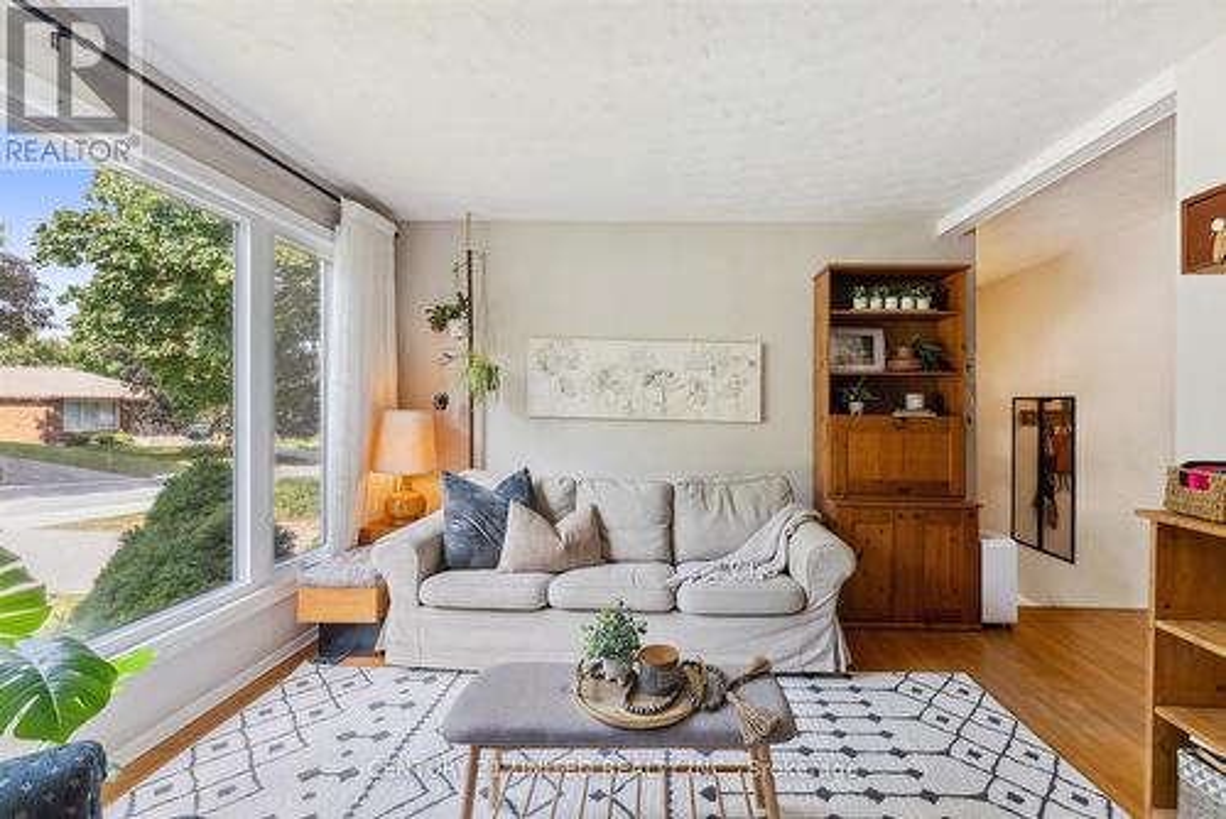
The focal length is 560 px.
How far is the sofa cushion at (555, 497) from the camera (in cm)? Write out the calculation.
Endpoints: (553, 476), (553, 524)
True span ≈ 29.3 cm
Apparent span = 524 - 476 = 48 px
Distance = focal length * true span / apparent span = 560 * 29.3 / 48 = 341.8 cm
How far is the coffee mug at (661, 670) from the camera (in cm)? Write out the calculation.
Endpoints: (658, 643), (658, 696)
True span ≈ 16.0 cm
Apparent span = 696 - 643 = 53 px
Distance = focal length * true span / apparent span = 560 * 16.0 / 53 = 169.1 cm
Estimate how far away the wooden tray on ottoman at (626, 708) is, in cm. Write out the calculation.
Endpoints: (573, 697), (705, 691)
True span ≈ 38.9 cm
Apparent span = sqrt((705 - 573)^2 + (697 - 691)^2) = 132 px
Distance = focal length * true span / apparent span = 560 * 38.9 / 132 = 165.0 cm
